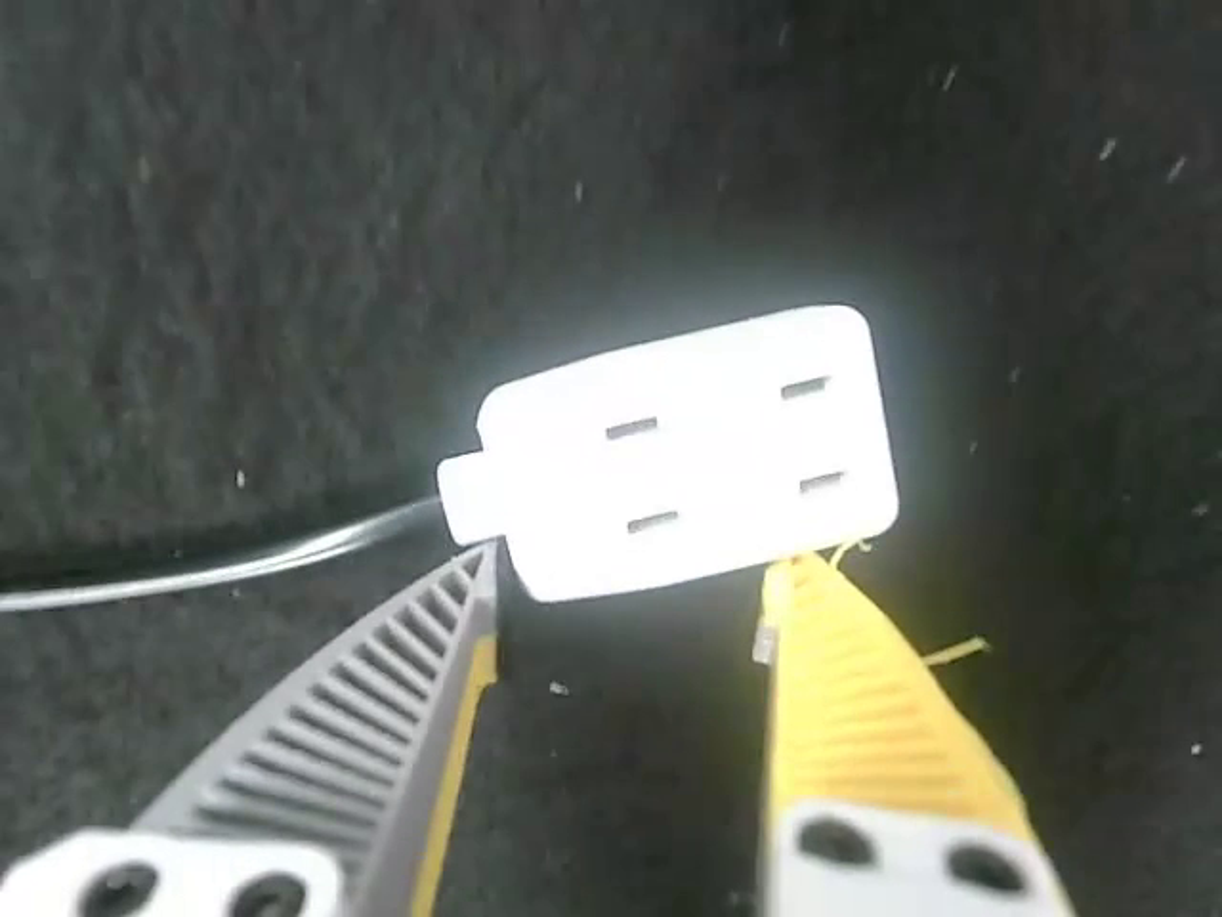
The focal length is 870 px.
**Planning a pinch grasp: is the white plug at (715, 449) narrower than the 55 millimetres finger gap? Return a boolean.**
true

**Actual length of the white plug at (715, 449), please. (in millimeters) A rough figure will do. Write numbers in words.**
sixty-two millimetres

